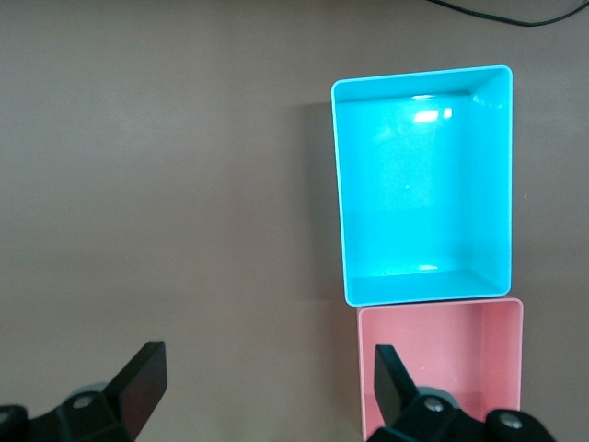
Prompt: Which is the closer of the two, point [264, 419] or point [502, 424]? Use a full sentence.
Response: Looking at point [264, 419] and point [502, 424], the camera sits closer to point [502, 424].

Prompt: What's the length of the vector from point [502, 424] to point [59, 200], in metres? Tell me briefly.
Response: Point [502, 424] and point [59, 200] sit about 0.707 m from each other.

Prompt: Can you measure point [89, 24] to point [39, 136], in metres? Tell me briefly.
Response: The distance of point [89, 24] from point [39, 136] is about 0.205 m.

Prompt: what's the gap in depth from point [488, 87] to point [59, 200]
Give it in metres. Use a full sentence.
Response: The front-to-back separation from point [488, 87] back to point [59, 200] is 0.095 m.

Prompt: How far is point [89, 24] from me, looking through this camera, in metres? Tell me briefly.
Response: The camera's distance to point [89, 24] comes out to 0.571 m.

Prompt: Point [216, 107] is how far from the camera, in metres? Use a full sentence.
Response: The estimated depth of point [216, 107] from the camera is 0.584 m.

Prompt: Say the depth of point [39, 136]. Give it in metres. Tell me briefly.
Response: The camera's distance to point [39, 136] comes out to 0.600 m.

